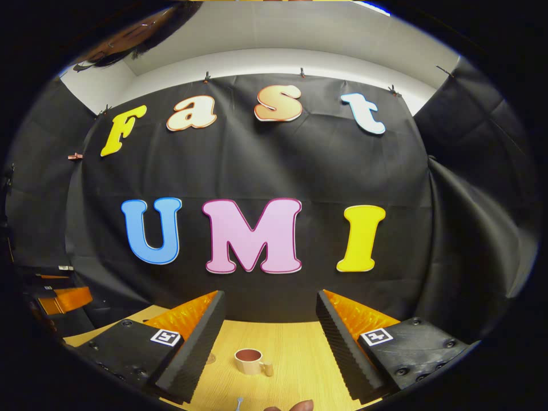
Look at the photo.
Prompt: What depth does the camera see the point at <285, 151> at? Answer in centimeters.
Response: about 65.4 cm

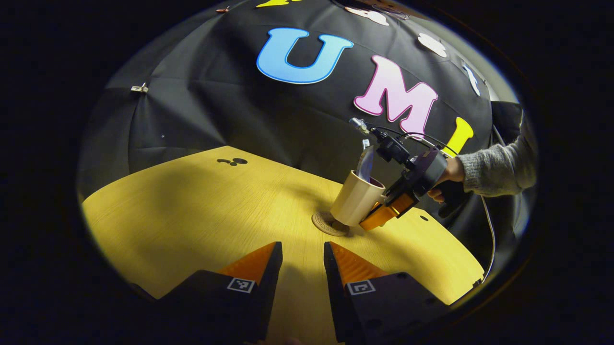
Prompt: What depth does the camera see the point at <390, 237> at? Answer in centimeters.
Response: about 33.5 cm

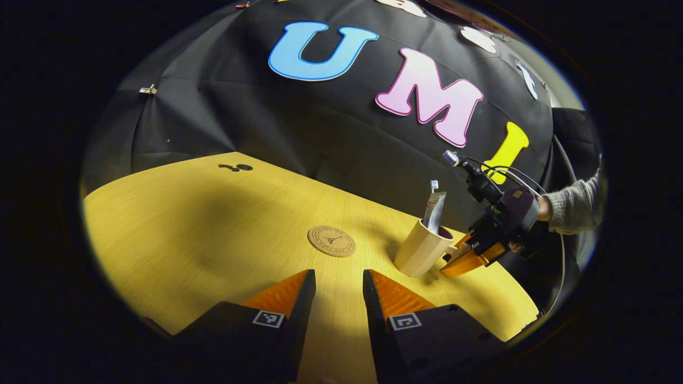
Prompt: What depth does the camera see the point at <226, 219> at? Answer in centimeters.
Response: about 24.1 cm

